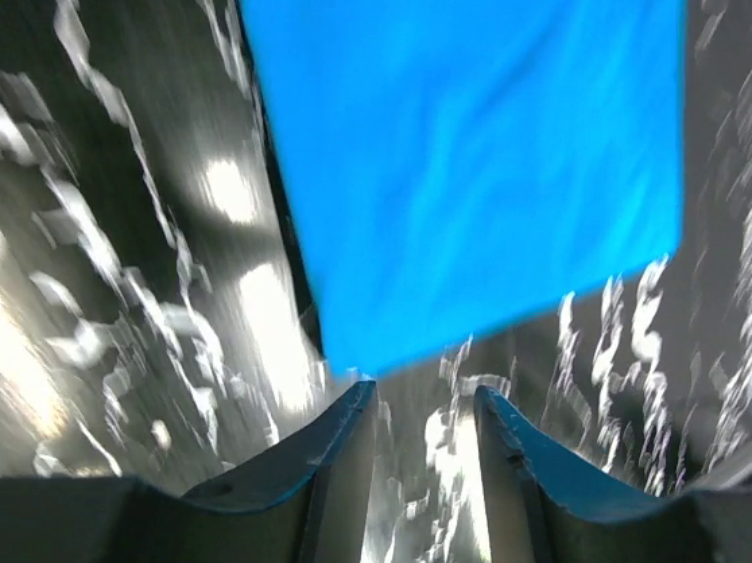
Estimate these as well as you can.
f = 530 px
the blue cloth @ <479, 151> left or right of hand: right
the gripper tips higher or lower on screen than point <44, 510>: higher
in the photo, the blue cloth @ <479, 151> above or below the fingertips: above
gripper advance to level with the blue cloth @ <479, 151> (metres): 0.114
